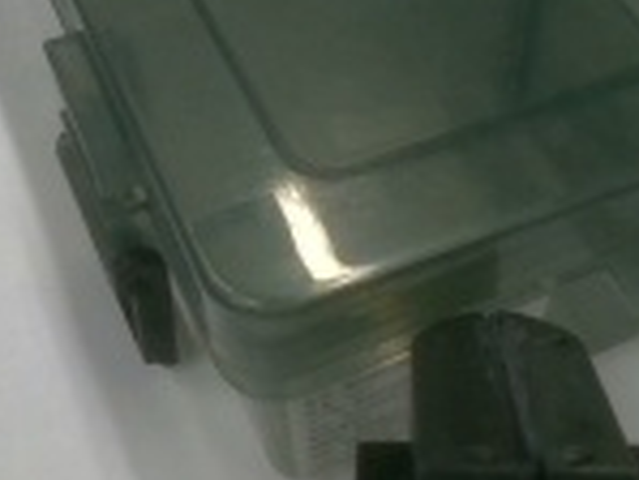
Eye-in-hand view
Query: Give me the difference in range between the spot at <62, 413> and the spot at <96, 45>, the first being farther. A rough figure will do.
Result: Roughly 2 cm.
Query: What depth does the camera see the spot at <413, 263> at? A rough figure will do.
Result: Roughly 10 cm.
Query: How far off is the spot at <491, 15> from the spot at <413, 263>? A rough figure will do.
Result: Roughly 4 cm.
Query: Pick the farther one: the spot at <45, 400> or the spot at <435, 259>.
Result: The spot at <45, 400>.
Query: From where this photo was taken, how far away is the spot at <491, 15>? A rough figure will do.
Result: Roughly 12 cm.
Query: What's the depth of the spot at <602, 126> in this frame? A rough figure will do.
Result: Roughly 11 cm.
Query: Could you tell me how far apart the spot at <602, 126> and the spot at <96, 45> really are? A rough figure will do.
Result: Roughly 6 cm.
